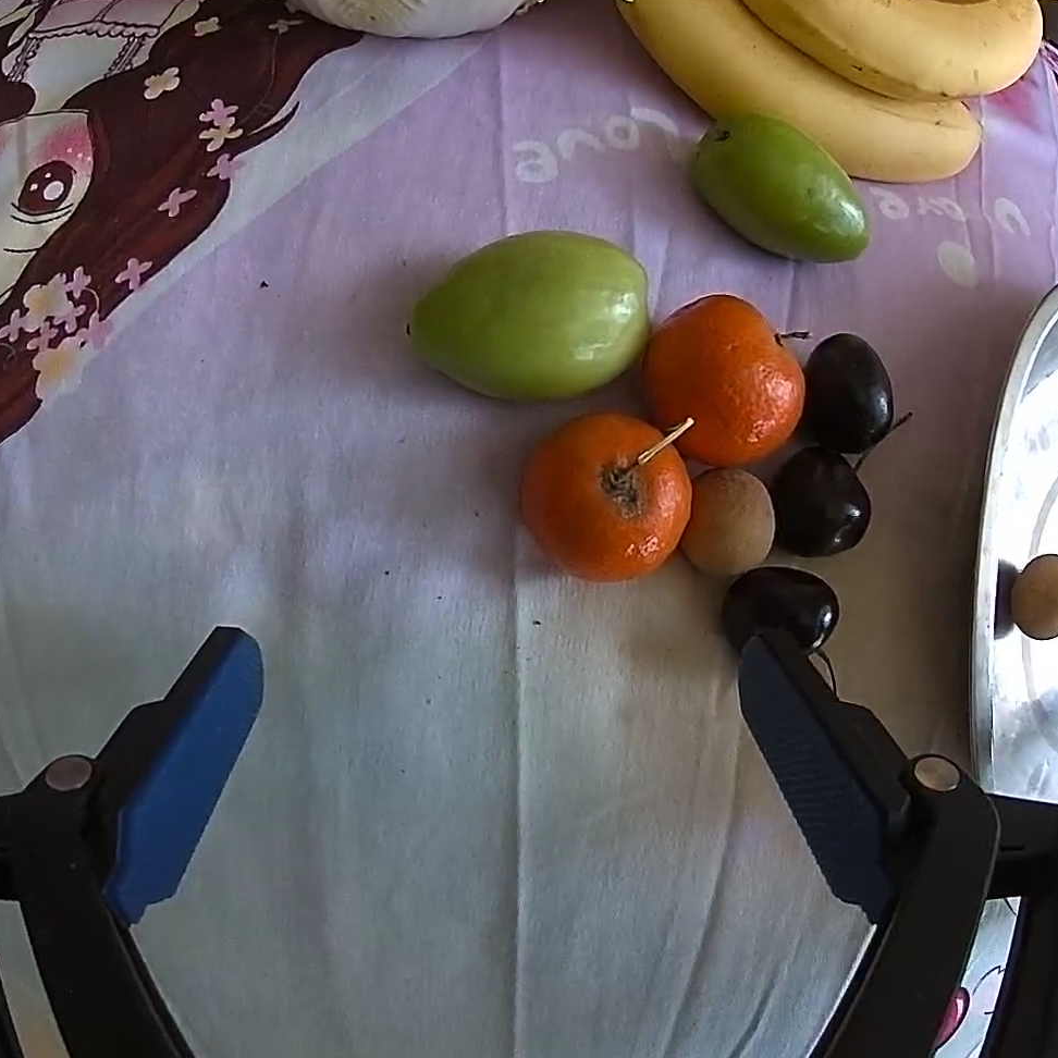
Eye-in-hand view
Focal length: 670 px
With pixel rows counted downward from the top edge, which has the smaller row number, the green fruit seen at (544, 315) or the small brown round fruit seen at (732, 526)?
the green fruit

Would the green fruit seen at (544, 315) have to move rightward in the image to sit directly above or below the small brown round fruit seen at (732, 526)?
yes

Reading the photo as a north-up map, which of the green fruit seen at (544, 315) or the small brown round fruit seen at (732, 526) would you reach first when walking in from its southern edge?
the small brown round fruit

If the cartoon-print cloth seen at (24, 369) were knocked straight sideways toward the closer of the photo's left and right edges, which edge would it head for, right or left?
left

After the wrist spins the camera 180 degrees about its viewing axis, where does the cartoon-print cloth seen at (24, 369) appear, right or left?
right

Suppose two copies of the small brown round fruit seen at (732, 526) slid sideways at the same speed in opposite directions. Which way, right or left, is the one that exits the photo first going?
right

